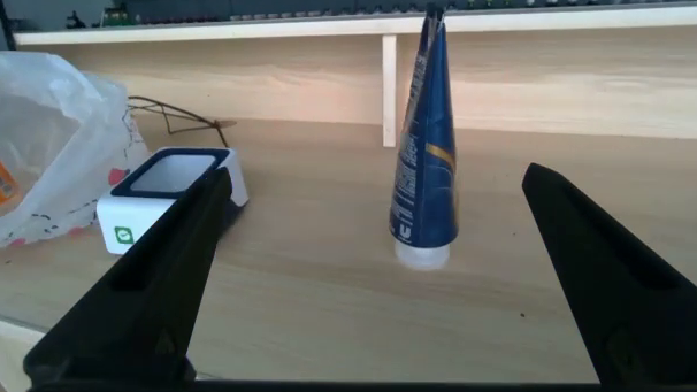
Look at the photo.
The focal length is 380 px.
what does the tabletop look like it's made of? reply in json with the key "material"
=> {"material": "wood"}
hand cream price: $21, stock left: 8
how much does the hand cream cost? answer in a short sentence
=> the hand cream costs $21.
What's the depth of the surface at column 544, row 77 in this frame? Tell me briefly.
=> Its depth is about 514 mm.
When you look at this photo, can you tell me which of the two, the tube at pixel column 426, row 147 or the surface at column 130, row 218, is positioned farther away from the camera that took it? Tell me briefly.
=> The surface at column 130, row 218 sits farther back.
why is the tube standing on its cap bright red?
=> it's not red, it's dark blue
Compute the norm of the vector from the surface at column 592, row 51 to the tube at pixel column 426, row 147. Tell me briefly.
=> Approximately 385 mm.
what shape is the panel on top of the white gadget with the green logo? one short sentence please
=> it's roughly rectangular.
